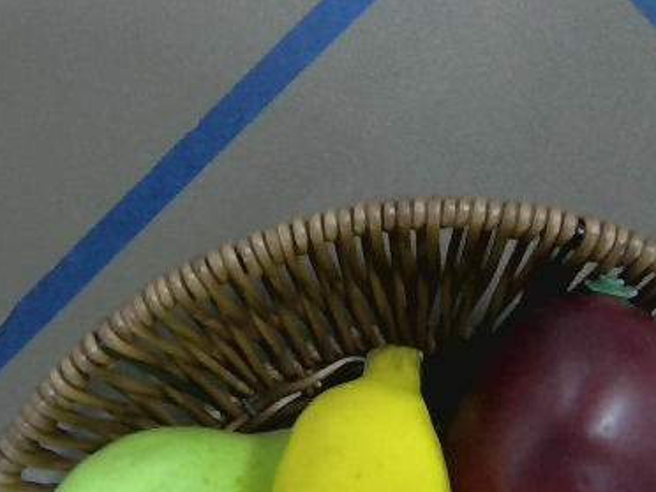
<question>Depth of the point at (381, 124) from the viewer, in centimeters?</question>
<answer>about 21.7 centimeters</answer>
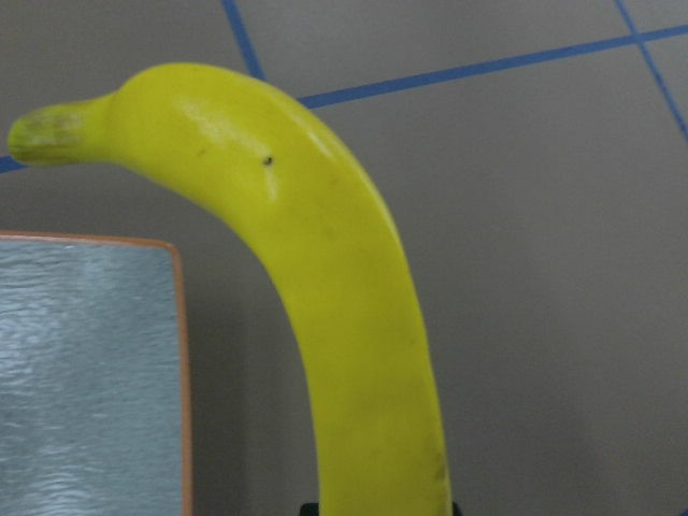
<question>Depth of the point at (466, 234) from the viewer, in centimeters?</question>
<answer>about 39.0 centimeters</answer>
